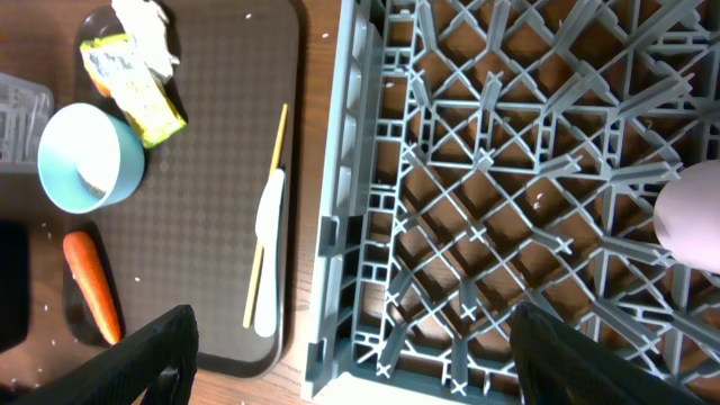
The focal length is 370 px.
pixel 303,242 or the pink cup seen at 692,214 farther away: pixel 303,242
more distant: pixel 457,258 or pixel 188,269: pixel 188,269
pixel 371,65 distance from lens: 316 millimeters
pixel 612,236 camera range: 294 millimeters
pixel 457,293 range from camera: 326 millimeters
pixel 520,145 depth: 306 millimeters
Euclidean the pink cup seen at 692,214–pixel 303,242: 307 millimeters
